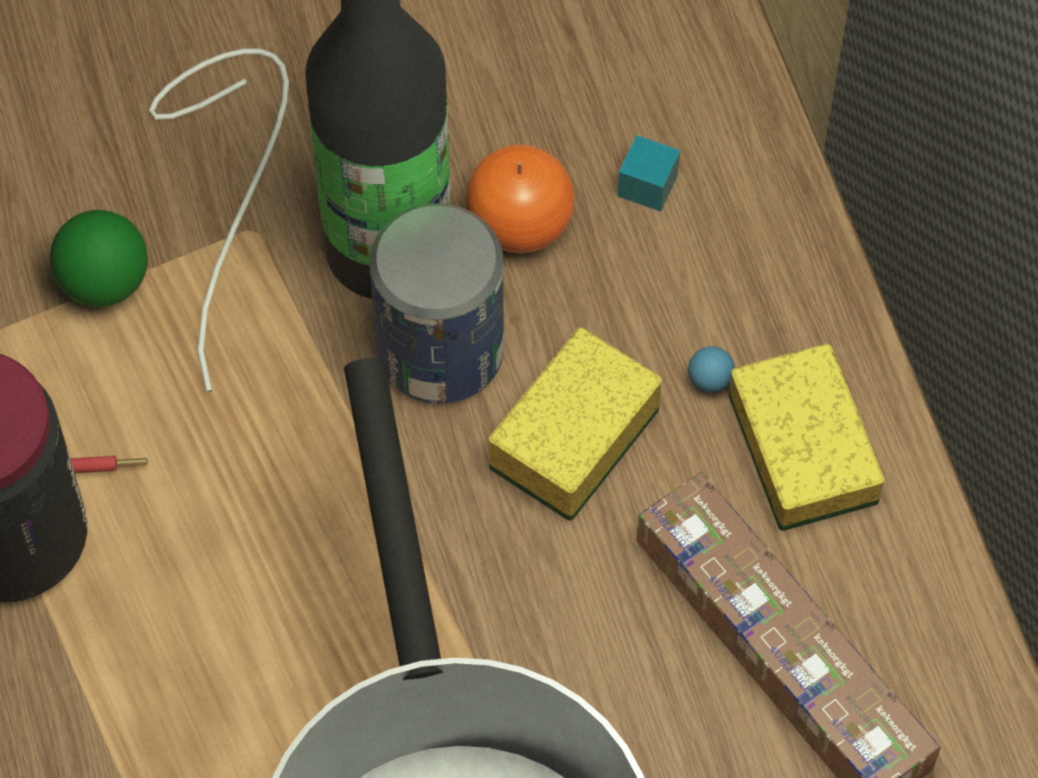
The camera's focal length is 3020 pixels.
### Please verify whether the lens is less than 3m from the can at pixel (438, 302). Return a boolean.
true

### How long would a straight line from the sponge at pixel (805, 436) to the can at pixel (438, 302) be? Use m.
about 0.22m

### quick q: the box at pixel (783, 637) under 0.8m from the cam? Return a boolean.
false

### Find the depth of the sponge at pixel (805, 436). Use m.
about 1.70m

### So how far away from us is the cube at pixel (648, 173) in this picture? Use m.
about 1.79m

